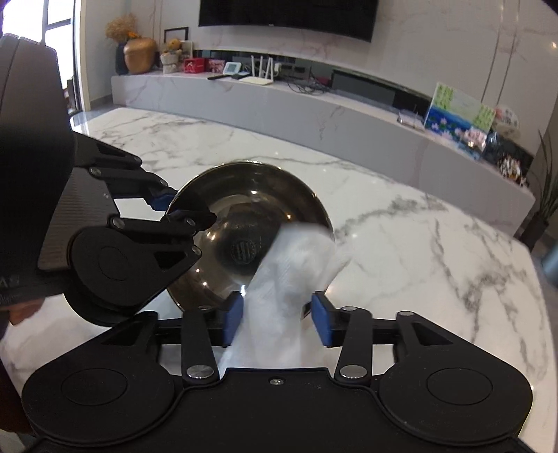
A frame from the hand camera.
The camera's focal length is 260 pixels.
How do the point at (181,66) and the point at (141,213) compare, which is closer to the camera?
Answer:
point at (141,213)
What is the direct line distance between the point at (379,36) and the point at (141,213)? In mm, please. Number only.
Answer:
1531
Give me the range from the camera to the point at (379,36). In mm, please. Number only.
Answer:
1070
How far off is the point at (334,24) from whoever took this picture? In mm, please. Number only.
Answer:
1071
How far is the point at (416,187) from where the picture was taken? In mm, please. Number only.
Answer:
1279
